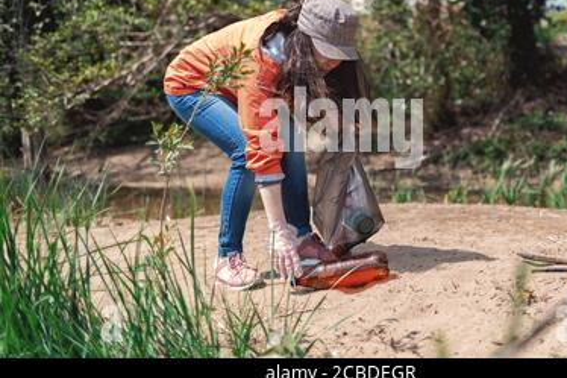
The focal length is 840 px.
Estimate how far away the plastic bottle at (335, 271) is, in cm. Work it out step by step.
Endpoints: (293, 285), (388, 261)
Actual span: about 36.0 cm
Apparent span = sqrt((388 - 293)^2 + (285 - 261)^2) = 98 px
Distance from the camera = focal length * actual span / apparent span = 840 * 36.0 / 98 = 308.6 cm
